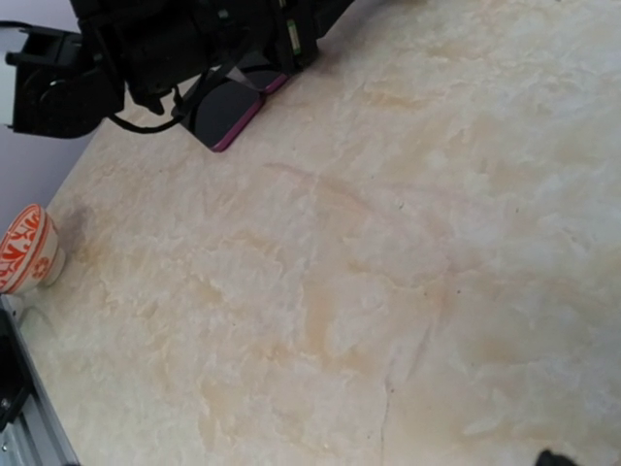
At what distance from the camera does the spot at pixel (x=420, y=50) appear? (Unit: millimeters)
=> 365 millimeters
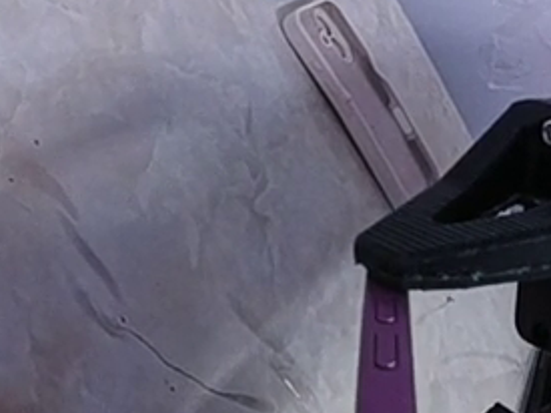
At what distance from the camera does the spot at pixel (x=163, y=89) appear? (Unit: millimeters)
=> 286 millimeters
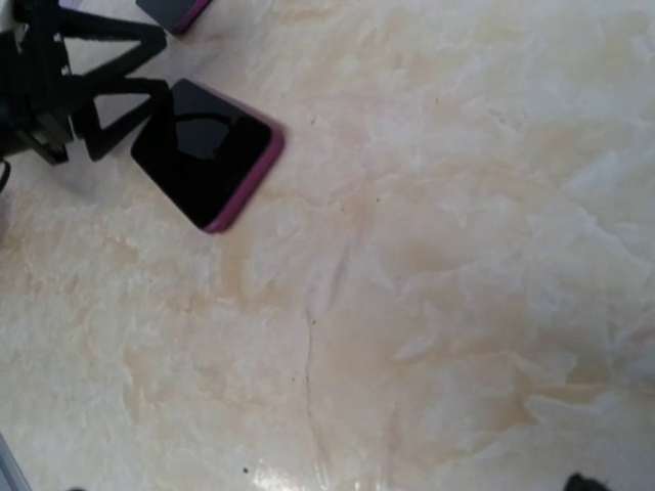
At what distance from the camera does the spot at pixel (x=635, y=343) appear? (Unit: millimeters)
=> 157 millimeters
